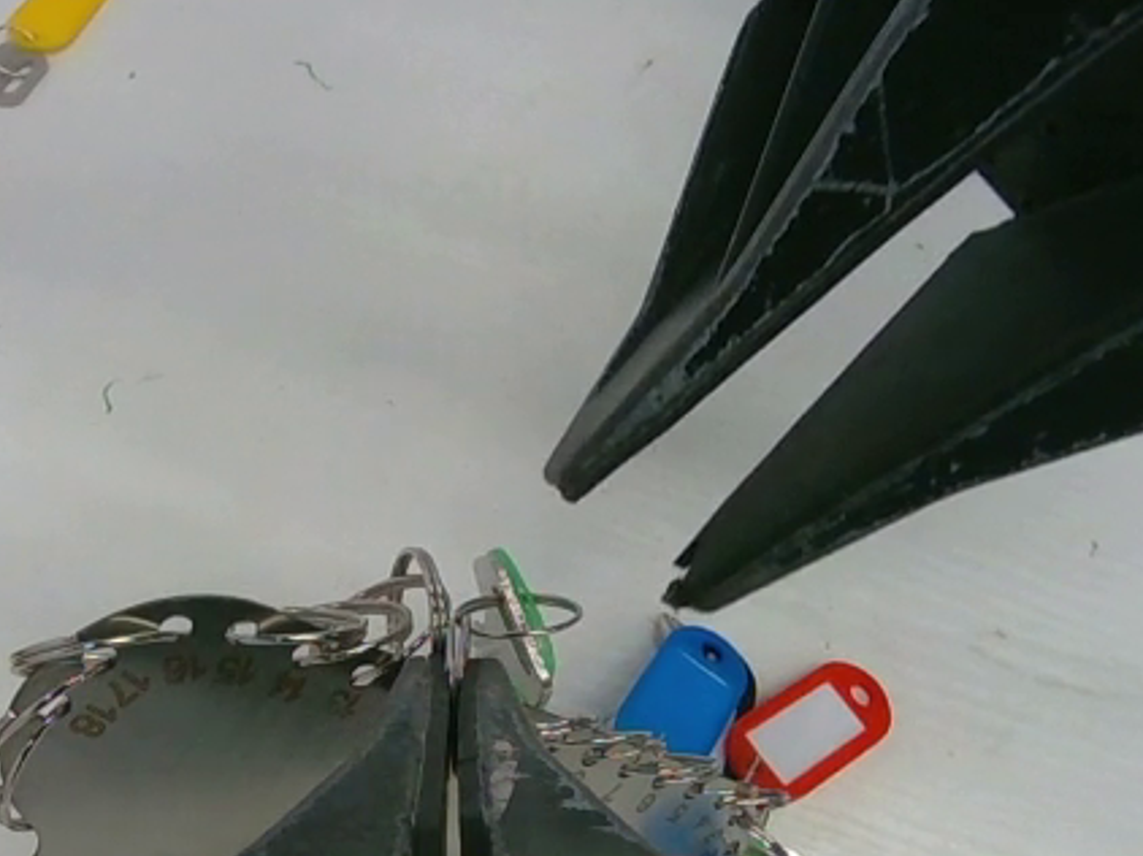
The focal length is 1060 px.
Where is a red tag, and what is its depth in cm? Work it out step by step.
Location: (789, 746)
Edges: (782, 695), (835, 770)
Apparent size = sqrt((835 - 782)^2 + (770 - 695)^2) = 92 px
Actual size: about 2.1 cm
Depth = focal length * actual size / apparent size = 1060 * 2.1 / 92 = 24.2 cm
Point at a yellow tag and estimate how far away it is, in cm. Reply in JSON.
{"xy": [66, 1], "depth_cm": 35.0}
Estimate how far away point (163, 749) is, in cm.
17.4
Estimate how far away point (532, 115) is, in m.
0.339
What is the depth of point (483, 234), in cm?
31.6
